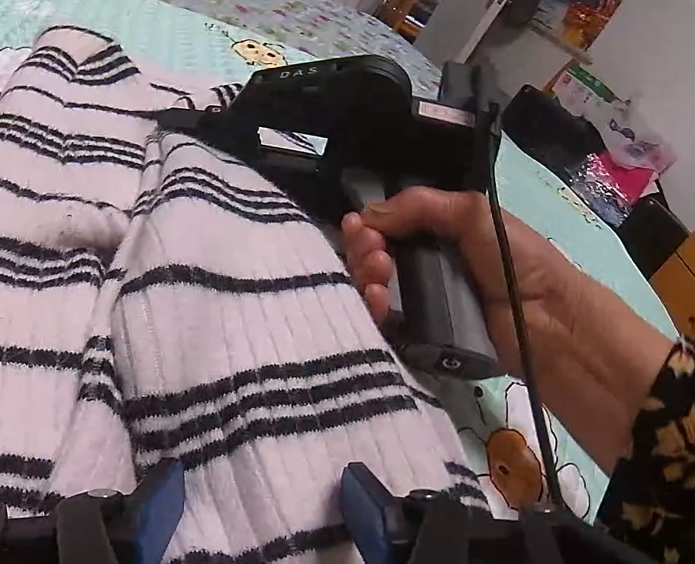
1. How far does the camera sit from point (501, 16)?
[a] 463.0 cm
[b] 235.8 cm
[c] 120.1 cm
b
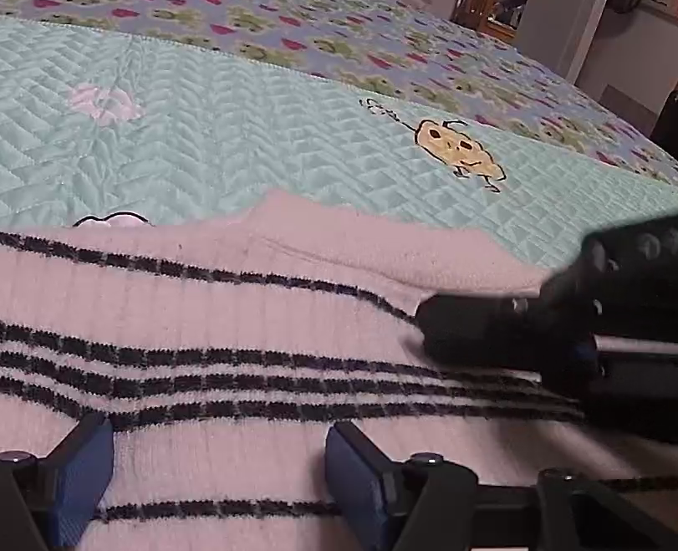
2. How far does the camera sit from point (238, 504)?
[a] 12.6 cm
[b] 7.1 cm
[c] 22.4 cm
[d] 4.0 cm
a
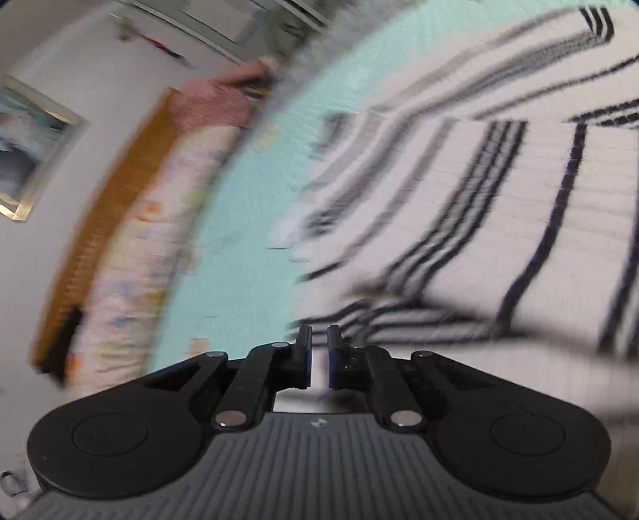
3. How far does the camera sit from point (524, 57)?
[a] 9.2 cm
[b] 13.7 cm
b
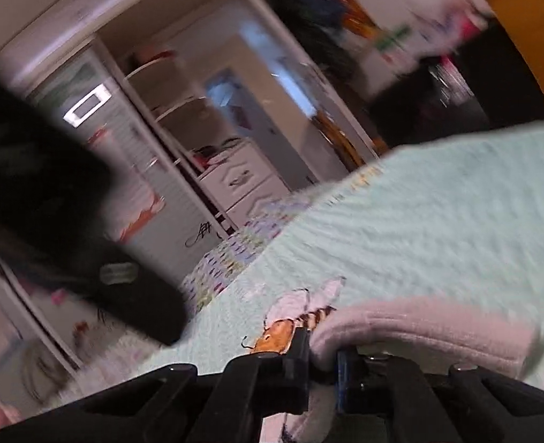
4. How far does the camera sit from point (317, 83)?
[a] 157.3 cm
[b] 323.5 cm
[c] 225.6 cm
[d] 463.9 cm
c
